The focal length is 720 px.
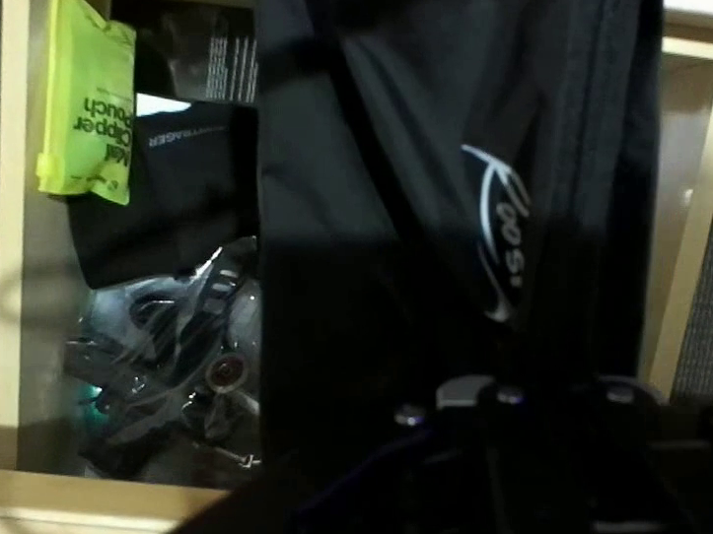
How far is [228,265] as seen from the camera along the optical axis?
0.413m

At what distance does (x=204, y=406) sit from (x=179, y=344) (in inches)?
1.53

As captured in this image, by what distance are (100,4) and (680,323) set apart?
33.3 cm

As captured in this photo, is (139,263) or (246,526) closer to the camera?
(246,526)

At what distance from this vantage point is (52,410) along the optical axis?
1.330ft

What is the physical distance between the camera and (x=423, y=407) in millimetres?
123

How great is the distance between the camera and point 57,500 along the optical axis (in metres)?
0.241

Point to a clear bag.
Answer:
(178, 364)

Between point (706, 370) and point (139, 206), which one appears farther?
point (706, 370)

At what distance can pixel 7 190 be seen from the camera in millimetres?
346

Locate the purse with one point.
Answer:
(444, 138)

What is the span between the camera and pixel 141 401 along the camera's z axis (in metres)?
0.409

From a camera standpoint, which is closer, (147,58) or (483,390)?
(483,390)

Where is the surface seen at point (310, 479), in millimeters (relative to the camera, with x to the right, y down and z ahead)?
(-7, 30, 103)

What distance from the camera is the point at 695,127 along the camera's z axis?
1.094ft

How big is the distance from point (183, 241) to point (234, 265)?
0.030 meters

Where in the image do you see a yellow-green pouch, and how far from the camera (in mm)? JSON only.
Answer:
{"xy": [92, 103], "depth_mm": 368}

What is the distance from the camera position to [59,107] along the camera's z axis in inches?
13.91

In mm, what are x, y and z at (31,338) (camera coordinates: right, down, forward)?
(-162, 36, 370)

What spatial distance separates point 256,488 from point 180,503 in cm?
15.9

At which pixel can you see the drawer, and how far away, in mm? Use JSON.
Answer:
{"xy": [8, 334], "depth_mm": 358}
